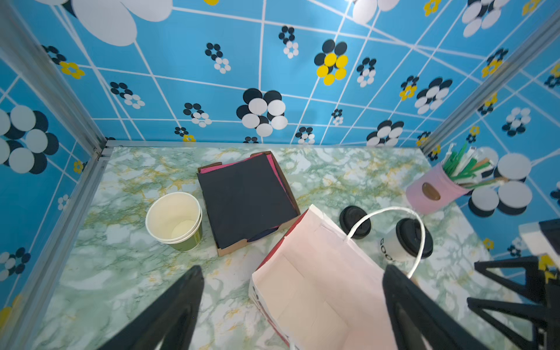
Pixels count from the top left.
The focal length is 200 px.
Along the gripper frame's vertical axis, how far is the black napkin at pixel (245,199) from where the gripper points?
212 mm down
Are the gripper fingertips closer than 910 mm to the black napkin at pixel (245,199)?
yes
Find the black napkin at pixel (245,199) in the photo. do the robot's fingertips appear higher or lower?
lower
